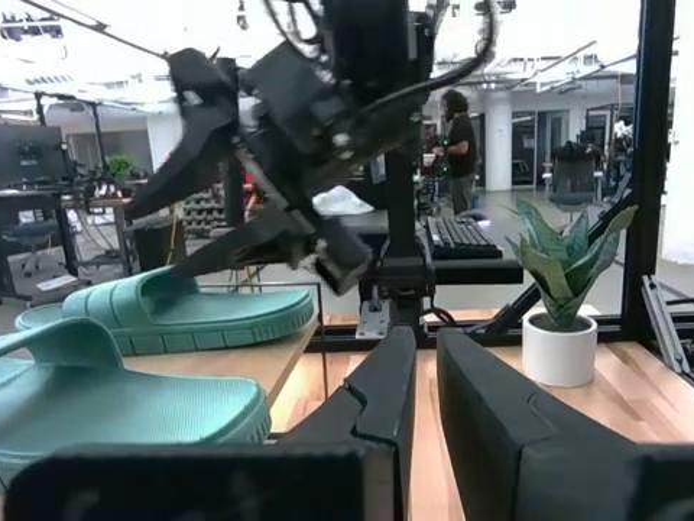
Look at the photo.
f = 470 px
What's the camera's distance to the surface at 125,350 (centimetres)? Roughly 40.8 centimetres from the viewpoint.
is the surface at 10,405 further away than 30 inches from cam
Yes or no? No
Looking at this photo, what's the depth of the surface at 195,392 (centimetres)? About 28.6 centimetres from the camera.
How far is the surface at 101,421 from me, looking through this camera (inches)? Around 10.9 inches.
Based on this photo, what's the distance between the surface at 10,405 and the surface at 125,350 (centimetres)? The distance is about 11.3 centimetres.
